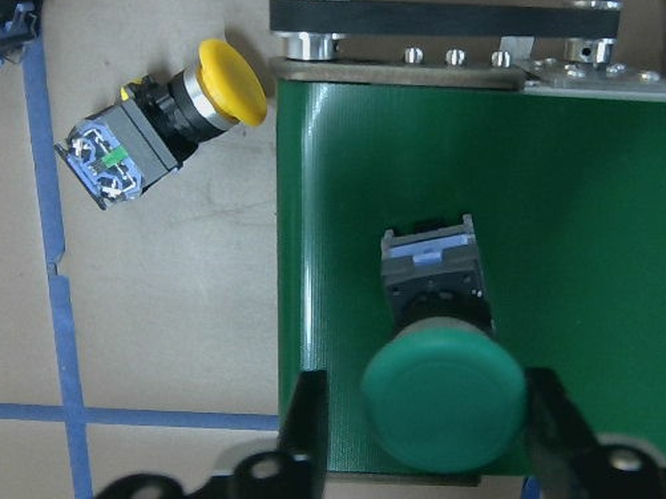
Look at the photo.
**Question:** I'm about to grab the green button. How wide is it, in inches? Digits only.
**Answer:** 1.5

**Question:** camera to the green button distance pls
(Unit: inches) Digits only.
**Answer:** 5.5

